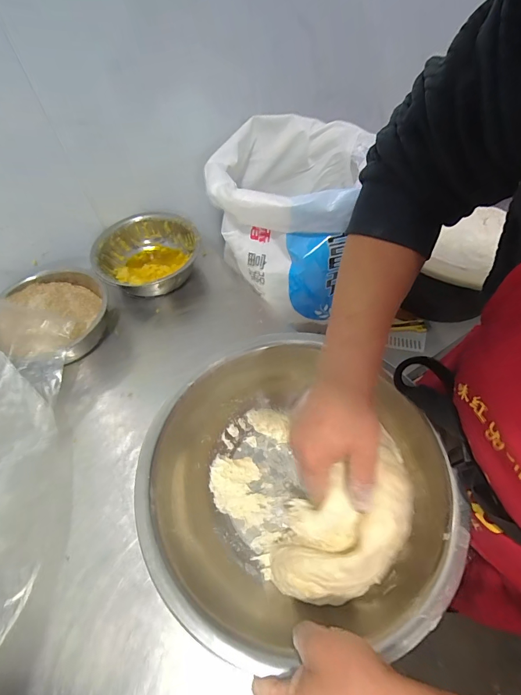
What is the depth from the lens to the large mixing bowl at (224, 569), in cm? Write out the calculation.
Edge pixels: (284, 339), (284, 675)
Physical span across the line of sight ≈ 39.9 cm
Apparent span = 675 − 339 = 336 px
Focal length ≈ 350 px
Depth = focal length × physical span ÷ apparent span = 350 × 39.9 ÷ 336 = 41.6 cm
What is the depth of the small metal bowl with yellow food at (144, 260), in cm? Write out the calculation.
Edge pixels: (90, 255), (196, 255)
Physical span across the line of sight ≈ 20.9 cm
Apparent span = 196 − 90 = 106 px
Depth = focal length × physical span ÷ apparent span = 350 × 20.9 ÷ 106 = 69.0 cm
